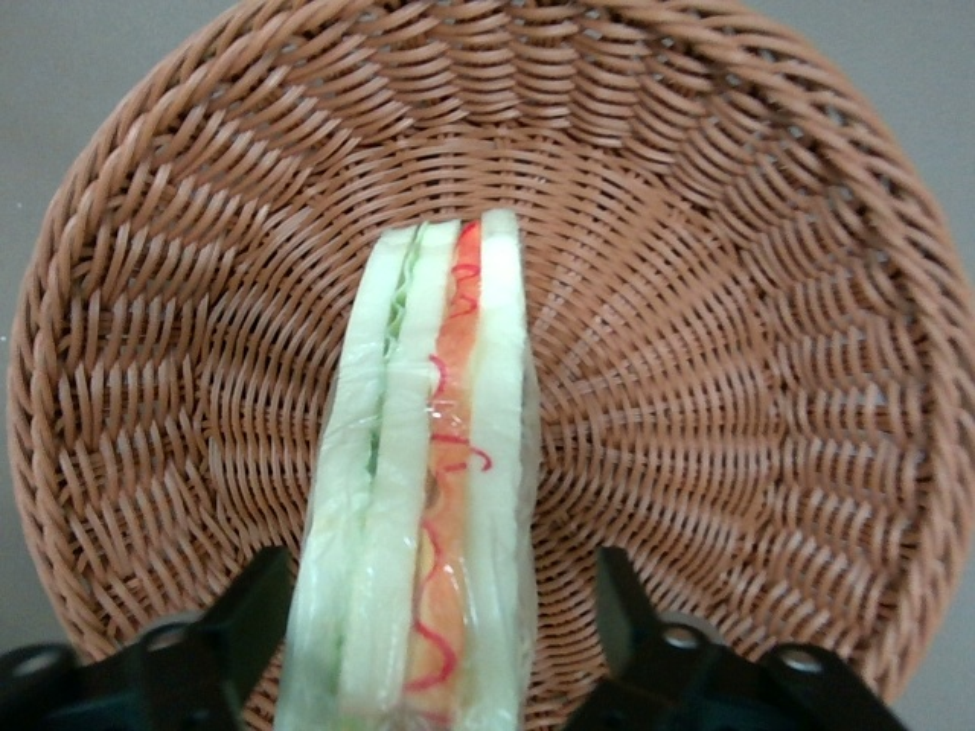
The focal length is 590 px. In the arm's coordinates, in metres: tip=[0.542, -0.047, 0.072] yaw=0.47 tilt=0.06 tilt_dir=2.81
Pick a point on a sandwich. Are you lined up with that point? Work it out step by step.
Sandwich: pixel (434, 504)
Spot straight below the gripper: (447, 562)
Error right in the picture ≈ 0.001 m
Error up in the picture ≈ 0.028 m
Picture right, in the arm's axes = (cos(yaw), sin(yaw)) = (cos(0.47), sin(0.47)) = (0.892, 0.453)
Picture up, in the arm's axes = (-sin(yaw), cos(yaw)) = (-0.453, 0.892)
Move = error right * picture right + error up * picture up = 0.001 * (0.892, 0.453) + 0.028 * (-0.453, 0.892) = (-0.012, 0.025) m
Goal = tip + move = (0.542, -0.047) + (-0.012, 0.025) = (0.530, -0.022) m
Length of the move = sqrt((-0.012)^2 + 0.025^2) = 0.028 m
Lined up (within 0.02 m)? 0.028 >= 0.02, so no
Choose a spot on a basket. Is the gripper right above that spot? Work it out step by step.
Basket: pixel (732, 305)
Spot straight below the gripper: (447, 562)
Error right in the picture ≈ 0.095 m
Error up in the picture ≈ 0.068 m
Picture right, in the arm's axes = (cos(yaw), sin(yaw)) = (cos(0.47), sin(0.47)) = (0.892, 0.453)
Picture up, in the arm's axes = (-sin(yaw), cos(yaw)) = (-0.453, 0.892)
Move = error right * picture right + error up * picture up = 0.095 * (0.892, 0.453) + 0.068 * (-0.453, 0.892) = (0.054, 0.104) m
Goal = tip + move = (0.542, -0.047) + (0.054, 0.104) = (0.596, 0.057) m
Length of the move = sqrt(0.054^2 + 0.104^2) = 0.117 m
Lined up (within 0.02 m)? 0.117 >= 0.02, so no
